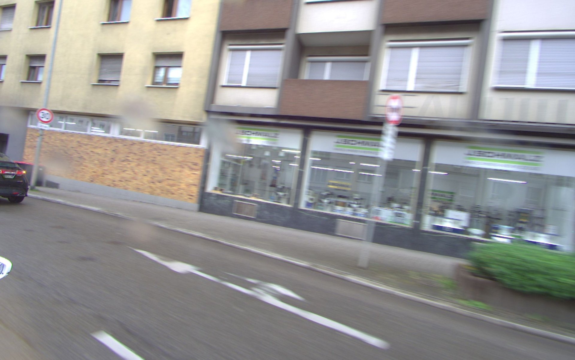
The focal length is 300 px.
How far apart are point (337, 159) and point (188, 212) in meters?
7.26

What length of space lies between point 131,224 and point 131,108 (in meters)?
6.49

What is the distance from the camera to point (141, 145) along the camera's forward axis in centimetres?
1286

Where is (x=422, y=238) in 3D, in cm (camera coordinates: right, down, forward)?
(400, 147, 888)

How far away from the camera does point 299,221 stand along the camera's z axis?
10.2 m

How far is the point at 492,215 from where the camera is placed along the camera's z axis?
45.8ft

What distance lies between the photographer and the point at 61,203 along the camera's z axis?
10.0 m

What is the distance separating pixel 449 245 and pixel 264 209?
5946 millimetres

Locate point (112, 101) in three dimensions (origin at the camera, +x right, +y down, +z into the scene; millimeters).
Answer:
(-7754, -3673, 12997)

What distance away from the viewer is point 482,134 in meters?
8.21

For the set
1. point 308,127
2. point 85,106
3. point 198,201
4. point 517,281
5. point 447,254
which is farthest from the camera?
point 85,106

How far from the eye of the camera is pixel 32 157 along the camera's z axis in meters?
15.4

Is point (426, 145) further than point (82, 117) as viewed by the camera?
No

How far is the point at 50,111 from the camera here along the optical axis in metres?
14.4

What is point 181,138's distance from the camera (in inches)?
643

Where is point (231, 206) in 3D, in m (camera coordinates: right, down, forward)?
(-2.14, 0.67, 11.15)

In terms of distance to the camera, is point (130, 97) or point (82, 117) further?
point (82, 117)

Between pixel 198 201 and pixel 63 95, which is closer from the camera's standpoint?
pixel 198 201

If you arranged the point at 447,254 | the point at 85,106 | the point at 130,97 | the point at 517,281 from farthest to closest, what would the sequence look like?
the point at 85,106 > the point at 130,97 > the point at 447,254 > the point at 517,281

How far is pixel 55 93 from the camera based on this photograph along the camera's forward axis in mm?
14322

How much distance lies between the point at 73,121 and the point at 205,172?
10.1 meters

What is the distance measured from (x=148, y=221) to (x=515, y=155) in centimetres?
1050

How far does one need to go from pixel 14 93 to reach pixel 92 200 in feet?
30.4
